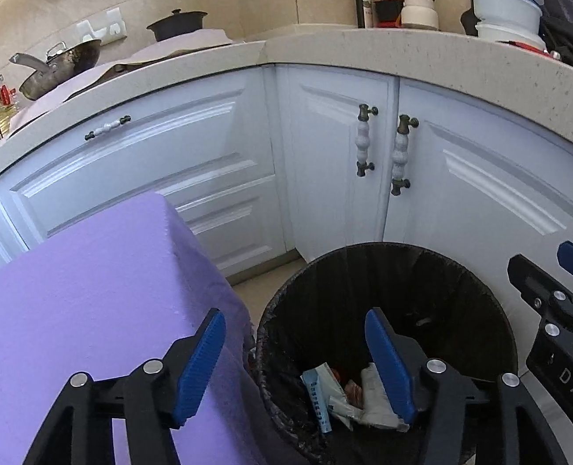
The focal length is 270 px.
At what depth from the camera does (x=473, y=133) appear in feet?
0.747

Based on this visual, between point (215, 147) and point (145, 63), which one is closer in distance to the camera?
point (145, 63)

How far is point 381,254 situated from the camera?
1.040 ft

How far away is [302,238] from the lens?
84.7 cm

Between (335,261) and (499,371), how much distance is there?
9.16 inches

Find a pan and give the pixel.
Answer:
(62, 69)

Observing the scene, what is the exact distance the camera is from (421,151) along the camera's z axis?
12.30 inches

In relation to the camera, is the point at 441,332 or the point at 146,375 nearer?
the point at 146,375

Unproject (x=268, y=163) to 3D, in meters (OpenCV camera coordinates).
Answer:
(-0.052, -0.191, 0.736)

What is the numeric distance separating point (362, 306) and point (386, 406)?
5.33 inches

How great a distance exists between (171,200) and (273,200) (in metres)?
0.303

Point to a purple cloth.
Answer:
(53, 313)

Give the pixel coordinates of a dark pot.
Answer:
[178, 25]

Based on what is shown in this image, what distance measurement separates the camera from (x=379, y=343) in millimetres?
92

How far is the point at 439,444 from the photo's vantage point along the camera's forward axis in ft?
0.131

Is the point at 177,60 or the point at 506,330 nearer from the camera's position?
the point at 506,330

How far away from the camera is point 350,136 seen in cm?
43.9

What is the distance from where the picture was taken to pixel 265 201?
2.637 feet

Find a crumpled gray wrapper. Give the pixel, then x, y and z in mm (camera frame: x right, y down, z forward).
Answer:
(372, 398), at (104, 204, 277)

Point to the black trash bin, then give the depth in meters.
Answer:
(493, 313), 0.230 meters

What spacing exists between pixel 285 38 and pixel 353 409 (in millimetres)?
631

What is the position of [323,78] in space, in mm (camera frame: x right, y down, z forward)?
(64, -284, 439)
